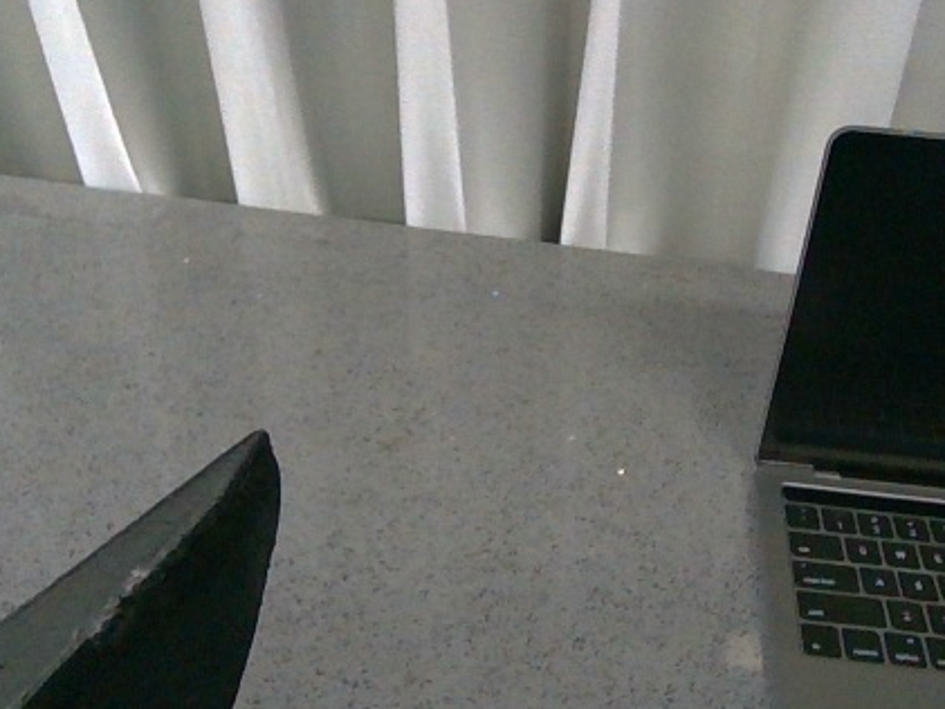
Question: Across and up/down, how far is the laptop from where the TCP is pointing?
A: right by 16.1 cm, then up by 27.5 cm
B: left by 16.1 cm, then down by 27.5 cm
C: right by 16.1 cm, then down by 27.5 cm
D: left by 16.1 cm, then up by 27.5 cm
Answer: C

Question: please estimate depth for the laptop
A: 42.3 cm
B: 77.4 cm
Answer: A

